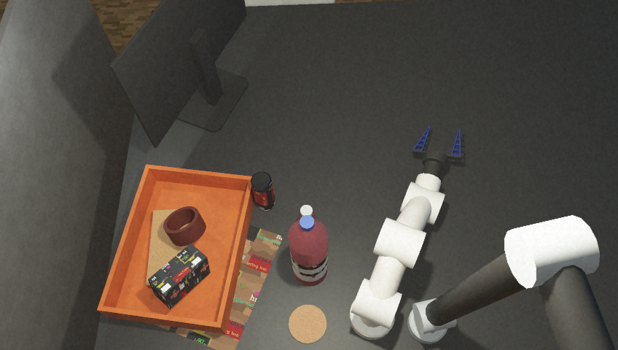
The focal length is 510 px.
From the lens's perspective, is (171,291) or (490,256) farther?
(490,256)

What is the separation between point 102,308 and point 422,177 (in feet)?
2.766

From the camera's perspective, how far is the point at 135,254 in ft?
4.424

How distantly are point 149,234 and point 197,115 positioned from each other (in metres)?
0.394

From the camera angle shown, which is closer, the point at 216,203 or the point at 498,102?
the point at 216,203

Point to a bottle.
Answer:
(309, 250)

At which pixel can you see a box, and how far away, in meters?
[179,275], 1.202 meters

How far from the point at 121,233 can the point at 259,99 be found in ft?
1.858

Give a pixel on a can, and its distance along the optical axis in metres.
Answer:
(263, 190), 1.294 metres

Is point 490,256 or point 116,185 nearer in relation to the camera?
point 490,256

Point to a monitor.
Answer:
[181, 66]

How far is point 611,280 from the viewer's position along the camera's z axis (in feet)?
4.224

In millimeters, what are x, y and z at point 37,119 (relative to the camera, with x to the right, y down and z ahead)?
(-747, -151, 1404)

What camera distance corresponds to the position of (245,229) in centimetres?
133.6

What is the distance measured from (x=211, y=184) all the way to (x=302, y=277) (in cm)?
38.3

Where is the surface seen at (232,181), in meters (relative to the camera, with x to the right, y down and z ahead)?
(-0.207, 0.017, 1.386)

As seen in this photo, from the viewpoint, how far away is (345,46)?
1681 millimetres

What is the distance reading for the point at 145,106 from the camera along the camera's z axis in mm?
1262

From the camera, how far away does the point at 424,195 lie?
1.262 meters

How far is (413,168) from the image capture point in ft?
4.777

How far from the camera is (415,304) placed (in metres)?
1.154
